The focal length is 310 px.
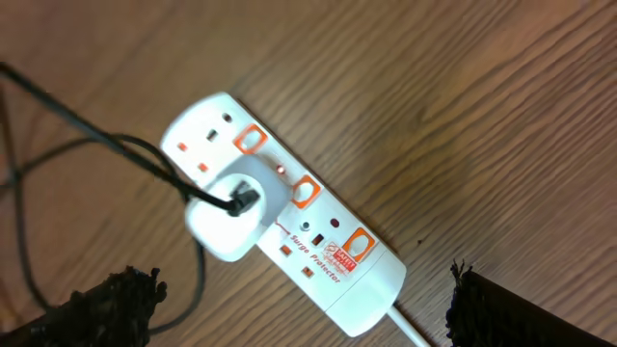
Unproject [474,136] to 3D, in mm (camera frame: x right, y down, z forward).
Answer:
(126, -27, 233)

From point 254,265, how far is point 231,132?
0.110m

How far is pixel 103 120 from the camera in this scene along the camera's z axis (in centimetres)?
26.6

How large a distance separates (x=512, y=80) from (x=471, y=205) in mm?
97

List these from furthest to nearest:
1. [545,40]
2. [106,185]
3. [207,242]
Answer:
[106,185] > [545,40] > [207,242]

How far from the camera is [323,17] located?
241mm

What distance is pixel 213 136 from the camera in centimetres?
23.0

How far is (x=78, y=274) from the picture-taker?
275mm

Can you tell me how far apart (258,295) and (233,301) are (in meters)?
0.022

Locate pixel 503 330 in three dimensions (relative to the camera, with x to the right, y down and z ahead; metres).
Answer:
(0.047, 0.037, 0.073)

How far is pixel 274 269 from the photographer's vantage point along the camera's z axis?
0.255 m

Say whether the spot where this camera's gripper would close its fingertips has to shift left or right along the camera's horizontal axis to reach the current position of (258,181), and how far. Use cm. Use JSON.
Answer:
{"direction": "left", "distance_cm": 2.9}

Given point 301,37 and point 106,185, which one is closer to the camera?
point 301,37

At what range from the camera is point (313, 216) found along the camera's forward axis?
8.81 inches

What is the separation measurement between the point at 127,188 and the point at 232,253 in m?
0.130

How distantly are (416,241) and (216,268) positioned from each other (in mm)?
164

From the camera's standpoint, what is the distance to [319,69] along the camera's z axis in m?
0.243

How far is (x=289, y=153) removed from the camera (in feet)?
0.816

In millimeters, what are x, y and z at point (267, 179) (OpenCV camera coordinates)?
(-24, 5, 194)

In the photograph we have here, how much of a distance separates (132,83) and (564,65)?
1.098 ft

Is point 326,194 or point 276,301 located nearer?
point 326,194

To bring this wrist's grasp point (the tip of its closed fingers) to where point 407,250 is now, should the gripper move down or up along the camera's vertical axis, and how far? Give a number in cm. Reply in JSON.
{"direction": "down", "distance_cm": 2.6}

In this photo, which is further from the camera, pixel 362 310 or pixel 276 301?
pixel 276 301

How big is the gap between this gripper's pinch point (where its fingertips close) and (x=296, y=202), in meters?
0.130

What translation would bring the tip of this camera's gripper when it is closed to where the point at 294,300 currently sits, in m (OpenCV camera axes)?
(-0.009, 0.070, 0.160)

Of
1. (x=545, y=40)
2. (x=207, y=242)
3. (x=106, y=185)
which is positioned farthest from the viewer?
(x=106, y=185)

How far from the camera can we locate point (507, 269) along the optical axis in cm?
23.5
